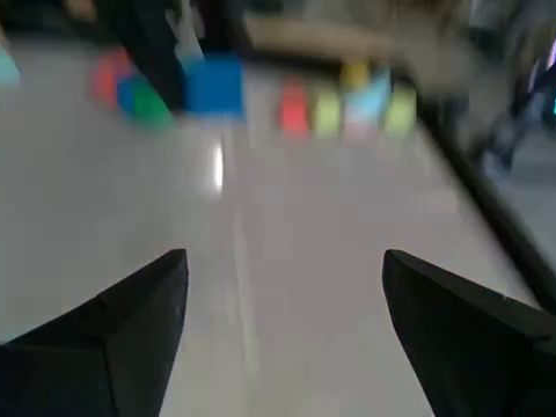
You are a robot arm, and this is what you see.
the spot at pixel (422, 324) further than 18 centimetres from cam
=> no
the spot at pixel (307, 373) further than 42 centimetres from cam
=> no
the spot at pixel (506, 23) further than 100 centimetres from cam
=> yes
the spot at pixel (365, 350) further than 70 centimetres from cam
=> no
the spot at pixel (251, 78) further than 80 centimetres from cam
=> no
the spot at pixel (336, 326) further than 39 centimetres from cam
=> no
